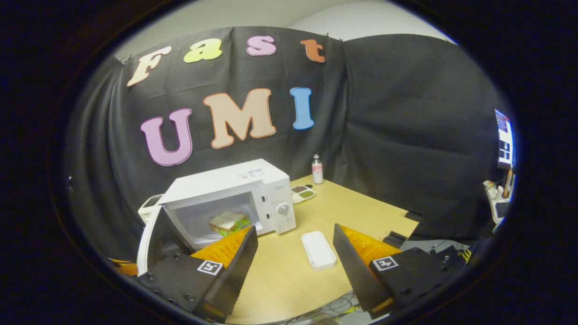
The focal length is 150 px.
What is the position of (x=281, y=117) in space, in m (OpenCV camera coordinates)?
(-0.046, -0.301, 0.840)

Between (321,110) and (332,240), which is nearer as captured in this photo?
(332,240)

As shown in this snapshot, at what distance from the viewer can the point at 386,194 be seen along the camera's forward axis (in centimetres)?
95.7

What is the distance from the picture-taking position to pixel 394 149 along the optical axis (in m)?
0.839

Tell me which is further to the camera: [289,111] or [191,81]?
[289,111]

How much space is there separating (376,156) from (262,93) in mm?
907

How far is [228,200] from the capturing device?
2.224 feet

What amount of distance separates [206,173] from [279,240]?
1.396 feet

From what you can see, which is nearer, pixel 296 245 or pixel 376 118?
pixel 296 245

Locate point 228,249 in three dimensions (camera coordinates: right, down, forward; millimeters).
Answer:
(-47, 74, 89)

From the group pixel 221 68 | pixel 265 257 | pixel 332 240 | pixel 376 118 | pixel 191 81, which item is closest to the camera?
pixel 265 257

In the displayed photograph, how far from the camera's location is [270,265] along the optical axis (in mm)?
350

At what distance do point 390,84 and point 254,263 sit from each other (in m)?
1.338

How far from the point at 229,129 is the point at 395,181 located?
114.3cm

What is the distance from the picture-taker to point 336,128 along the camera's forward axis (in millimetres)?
1074

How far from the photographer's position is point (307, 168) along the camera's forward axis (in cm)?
101.0

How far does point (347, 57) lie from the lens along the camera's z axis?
3.034ft

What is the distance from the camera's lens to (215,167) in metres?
0.729

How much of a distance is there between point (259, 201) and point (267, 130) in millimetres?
502

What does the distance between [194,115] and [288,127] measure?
549 mm

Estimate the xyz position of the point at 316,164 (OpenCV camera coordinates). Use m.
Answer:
(0.160, 0.012, 0.854)

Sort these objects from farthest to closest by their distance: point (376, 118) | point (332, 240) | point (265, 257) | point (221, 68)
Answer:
point (376, 118) > point (221, 68) > point (332, 240) > point (265, 257)

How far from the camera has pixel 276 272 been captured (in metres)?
0.319
